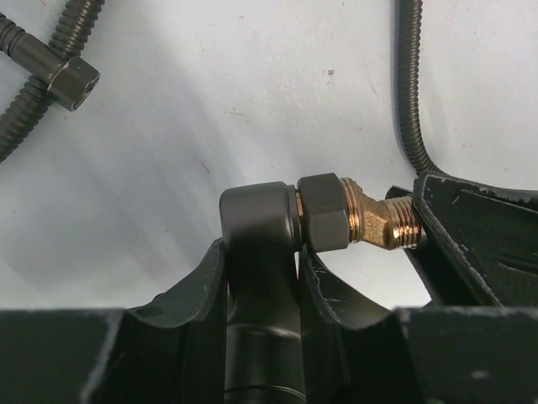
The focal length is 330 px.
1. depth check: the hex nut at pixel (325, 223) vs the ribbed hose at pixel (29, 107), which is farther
The ribbed hose.
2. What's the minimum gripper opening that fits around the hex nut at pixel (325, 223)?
Around 0.6 in.
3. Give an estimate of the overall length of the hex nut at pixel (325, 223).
Around 1.1 in.
